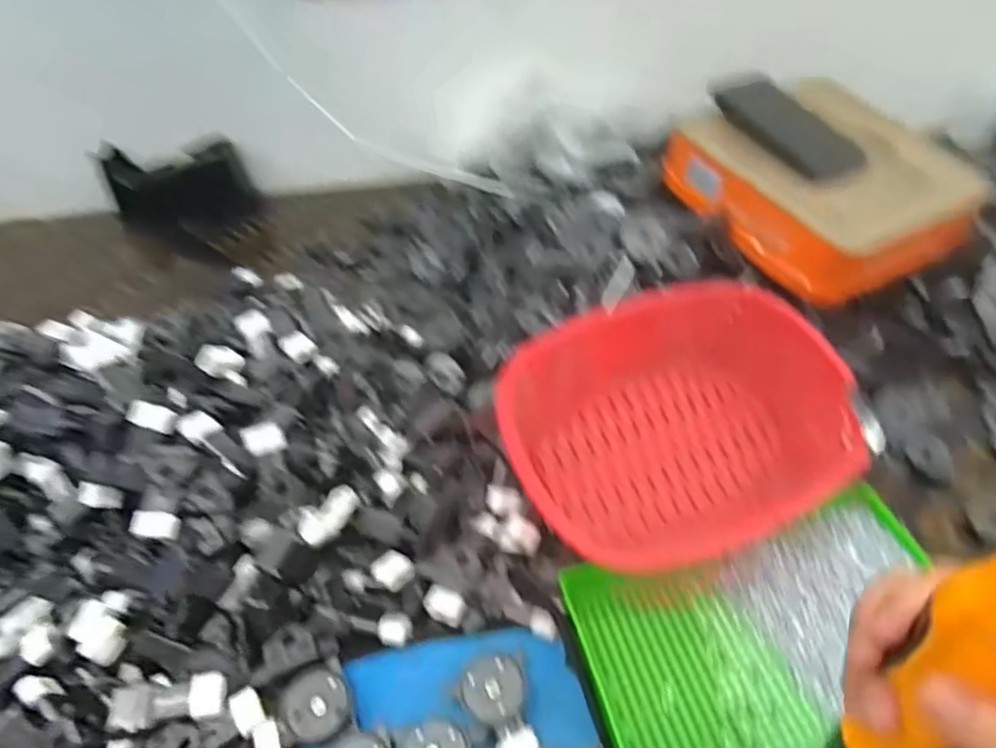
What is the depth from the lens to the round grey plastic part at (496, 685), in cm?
40.5
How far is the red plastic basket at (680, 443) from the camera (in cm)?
48.6
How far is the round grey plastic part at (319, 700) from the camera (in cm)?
40.7
